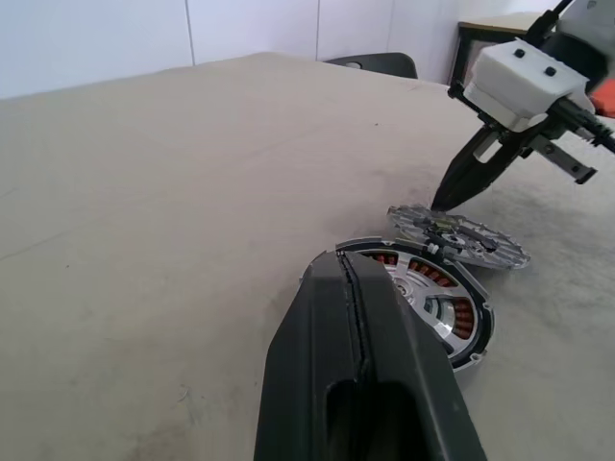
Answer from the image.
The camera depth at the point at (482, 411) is 0.16 m.
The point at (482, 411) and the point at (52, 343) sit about 0.20 m from each other.
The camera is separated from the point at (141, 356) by 0.18 m.
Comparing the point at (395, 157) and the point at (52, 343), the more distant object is the point at (395, 157).
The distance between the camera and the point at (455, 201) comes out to 0.28 m.
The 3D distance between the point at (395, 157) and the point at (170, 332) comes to 0.28 m.
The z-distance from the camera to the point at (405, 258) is 0.21 m.
